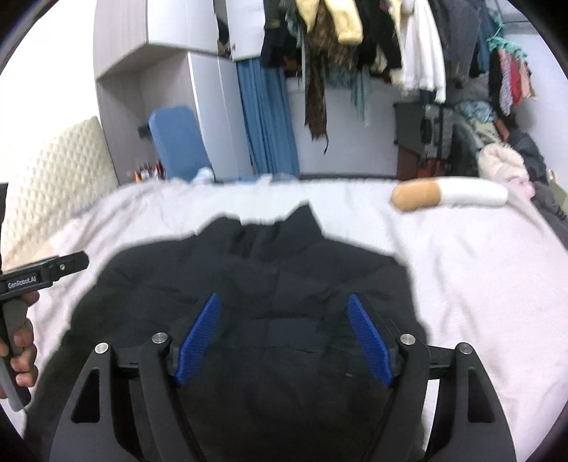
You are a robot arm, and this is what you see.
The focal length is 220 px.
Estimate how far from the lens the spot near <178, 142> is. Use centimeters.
94.1
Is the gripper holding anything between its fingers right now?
Nothing is clearly held
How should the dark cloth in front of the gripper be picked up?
Pinch a raised fold of the fabric between the two fingers and lift it slowly so it doesn't snag.
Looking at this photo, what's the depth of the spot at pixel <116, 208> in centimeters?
61.8
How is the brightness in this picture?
The scene is brightly lit, with the upper left area looking washed out.
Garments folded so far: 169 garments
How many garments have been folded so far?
So far, 169 garments have been folded.
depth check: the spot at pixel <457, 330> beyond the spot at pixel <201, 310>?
Yep.
